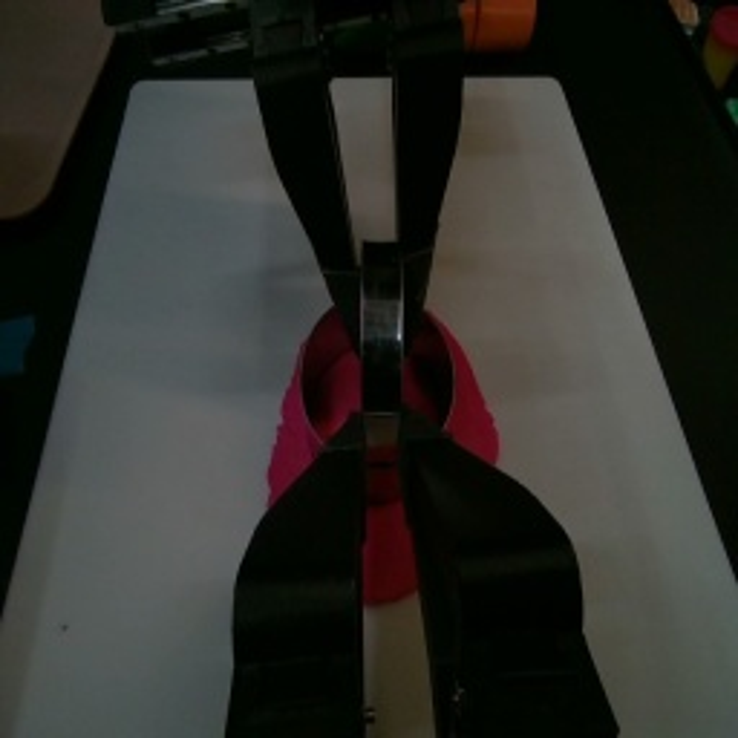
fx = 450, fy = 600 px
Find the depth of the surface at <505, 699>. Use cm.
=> It's about 6.6 cm away.
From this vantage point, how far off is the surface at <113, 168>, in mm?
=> The depth is 215 mm.
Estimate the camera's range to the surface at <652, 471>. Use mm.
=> 170 mm from the camera.
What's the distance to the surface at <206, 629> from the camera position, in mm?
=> 147 mm, roughly.
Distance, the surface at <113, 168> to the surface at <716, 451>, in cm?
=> I'd say 28.0 cm.
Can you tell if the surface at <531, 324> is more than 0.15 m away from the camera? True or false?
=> True
